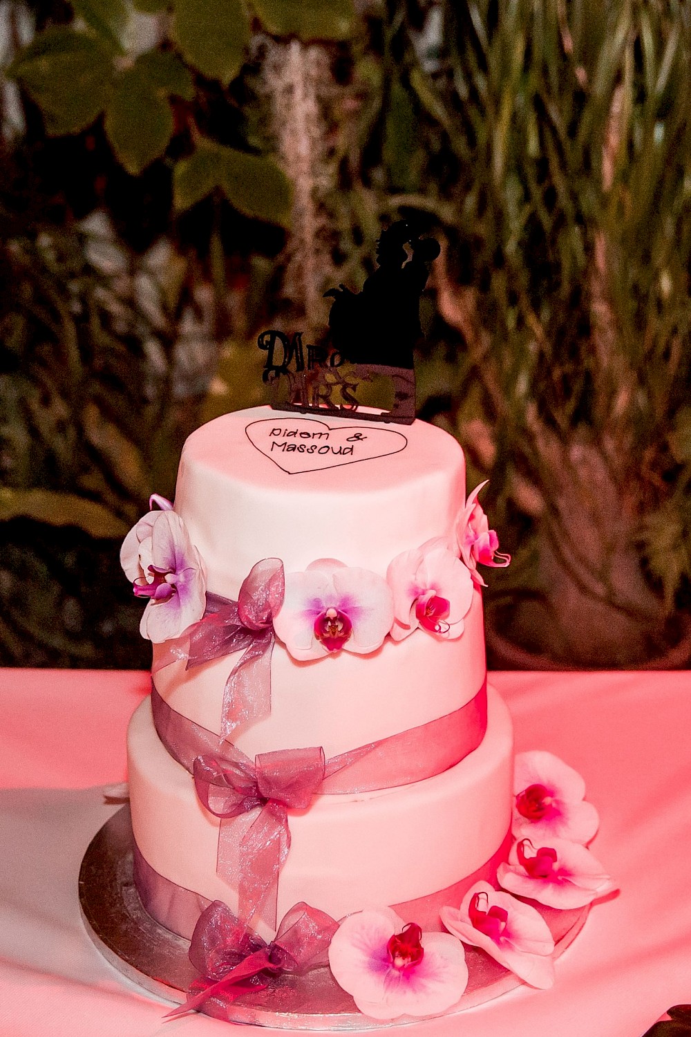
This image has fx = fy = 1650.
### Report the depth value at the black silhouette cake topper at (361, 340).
119.4 cm.

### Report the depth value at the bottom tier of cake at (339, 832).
109.8 cm.

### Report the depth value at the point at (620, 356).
153.4 cm.

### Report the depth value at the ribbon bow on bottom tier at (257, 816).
109.8 cm.

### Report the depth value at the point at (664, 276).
150.9 cm.

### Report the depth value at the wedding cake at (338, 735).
108.8 cm.

